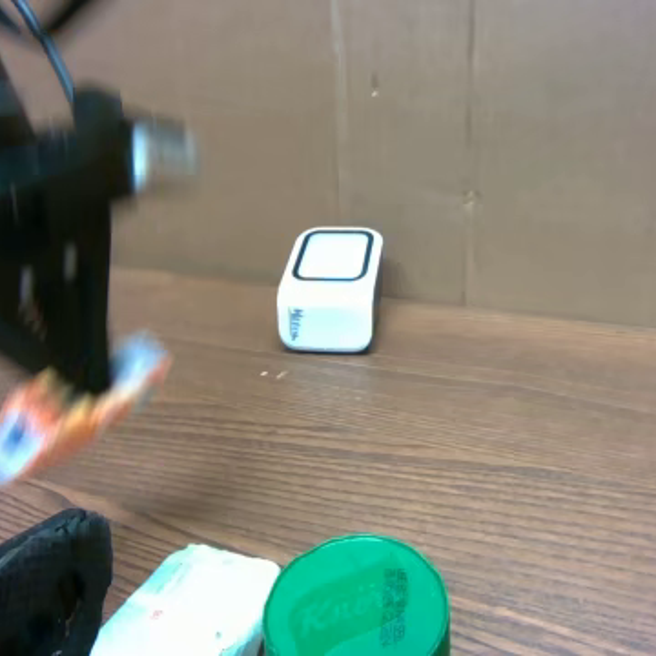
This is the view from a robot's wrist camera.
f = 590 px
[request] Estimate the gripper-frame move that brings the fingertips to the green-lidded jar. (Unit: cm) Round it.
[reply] Left by 1cm, down by 10cm, forward by 8cm
